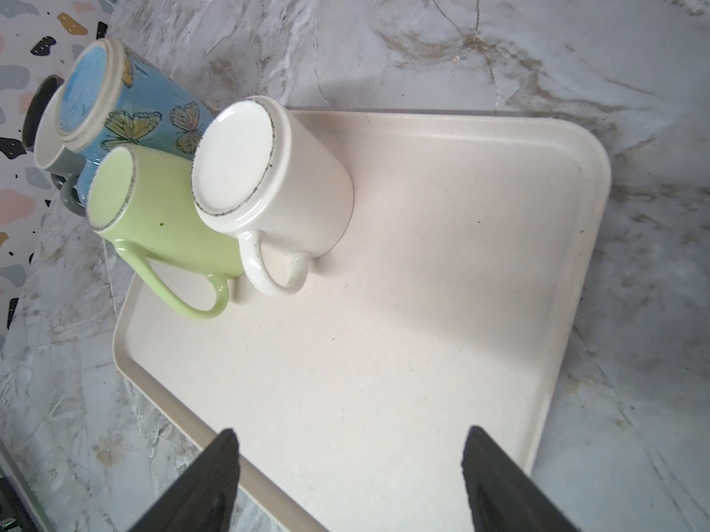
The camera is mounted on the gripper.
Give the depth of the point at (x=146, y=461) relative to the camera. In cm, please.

~29.1 cm.

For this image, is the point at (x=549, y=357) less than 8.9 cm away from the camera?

No.

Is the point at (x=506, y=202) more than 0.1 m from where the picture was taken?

Yes.

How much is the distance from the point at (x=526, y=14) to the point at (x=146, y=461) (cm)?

~45.7 cm.

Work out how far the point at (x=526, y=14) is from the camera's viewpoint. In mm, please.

~205 mm.

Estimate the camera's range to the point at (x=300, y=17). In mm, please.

~308 mm.

